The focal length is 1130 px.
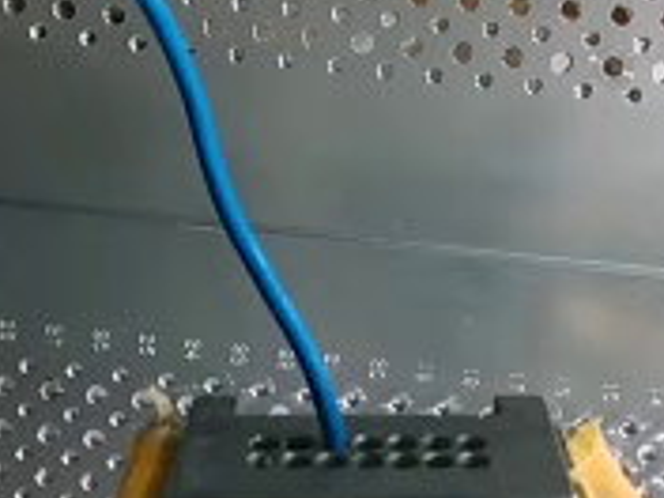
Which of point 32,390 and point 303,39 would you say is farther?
point 32,390

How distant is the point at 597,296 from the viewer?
472mm

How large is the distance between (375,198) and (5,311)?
0.540 feet

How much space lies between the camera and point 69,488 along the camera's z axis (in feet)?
1.634

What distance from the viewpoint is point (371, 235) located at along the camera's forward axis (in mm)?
472

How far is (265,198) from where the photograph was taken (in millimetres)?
471

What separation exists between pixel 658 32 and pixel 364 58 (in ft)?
0.382

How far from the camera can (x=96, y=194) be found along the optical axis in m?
0.474

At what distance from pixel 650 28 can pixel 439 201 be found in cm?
10.7

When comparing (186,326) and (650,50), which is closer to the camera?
(650,50)

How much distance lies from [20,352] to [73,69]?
12.2cm

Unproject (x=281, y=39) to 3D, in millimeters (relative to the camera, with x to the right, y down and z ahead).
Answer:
(-20, -83, 459)

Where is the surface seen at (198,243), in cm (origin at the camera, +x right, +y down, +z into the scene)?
(-5.6, -0.2, 47.6)

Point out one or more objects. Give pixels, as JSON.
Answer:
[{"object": "dark connector", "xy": [367, 481]}]

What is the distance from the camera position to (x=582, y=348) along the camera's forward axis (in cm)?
47.7

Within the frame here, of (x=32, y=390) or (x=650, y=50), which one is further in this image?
(x=32, y=390)

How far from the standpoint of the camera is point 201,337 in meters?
0.483

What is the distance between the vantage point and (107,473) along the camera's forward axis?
496mm
